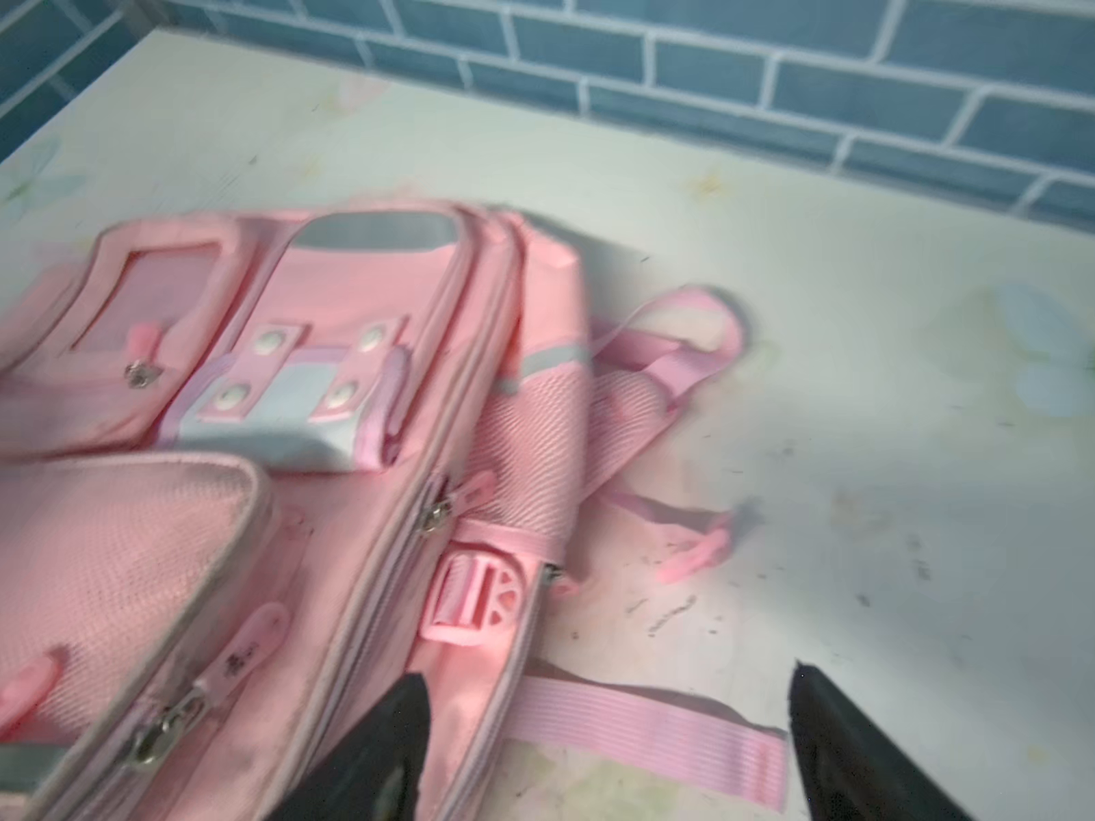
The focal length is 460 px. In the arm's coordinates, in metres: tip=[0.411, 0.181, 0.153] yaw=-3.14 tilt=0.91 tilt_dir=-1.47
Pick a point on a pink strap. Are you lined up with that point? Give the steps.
Pink strap: at (724, 757)
Going straight down, the gripper lands at: (633, 675)
Error right in the image ≈ 0.040 m
Error up in the image ≈ -0.031 m
Image right, in the arm's axes = (cos(yaw), sin(yaw)) = (cos(-3.14), sin(-3.14)) = (-1.000, -0.002)
Image up, in the arm's axes = (-sin(yaw), cos(yaw)) = (0.002, -1.000)
Move = error right × image right + error up × image up = 0.040 × (-1.000, -0.002) + (-0.031) × (0.002, -1.000) = (-0.040, 0.031) m
Goal = tip + move = (0.411, 0.181) + (-0.040, 0.031) = (0.371, 0.212) m
Distance to move = √((-0.040)² + 0.031²) = 0.051 m
Lined up (within 0.02 m)? 0.051 ≥ 0.02, so no
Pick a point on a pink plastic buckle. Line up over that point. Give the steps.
Pink plastic buckle: at (478, 588)
Going straight down, the gripper lands at: (633, 675)
Error right in the image ≈ -0.058 m
Error up in the image ≈ 0.030 m
Image right, in the arm's axes = (cos(yaw), sin(yaw)) = (cos(-3.14), sin(-3.14)) = (-1.000, -0.002)
Image up, in the arm's axes = (-sin(yaw), cos(yaw)) = (0.002, -1.000)
Move = error right × image right + error up × image up = -0.058 × (-1.000, -0.002) + 0.030 × (0.002, -1.000) = (0.058, -0.030) m
Goal = tip + move = (0.411, 0.181) + (0.058, -0.030) = (0.469, 0.151) m
Distance to move = √(0.058² + (-0.030)²) = 0.065 m
Already lined up (within 0.02 m)? 0.065 ≥ 0.02, so no
